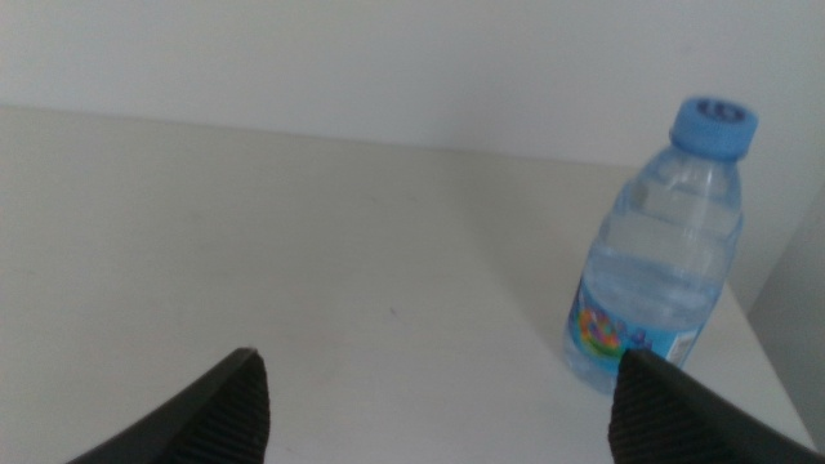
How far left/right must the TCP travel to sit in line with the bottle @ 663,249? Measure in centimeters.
10.7 cm to the right to line up with the bottle @ 663,249.
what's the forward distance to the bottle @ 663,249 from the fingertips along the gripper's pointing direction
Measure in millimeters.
That'd be 148 mm.
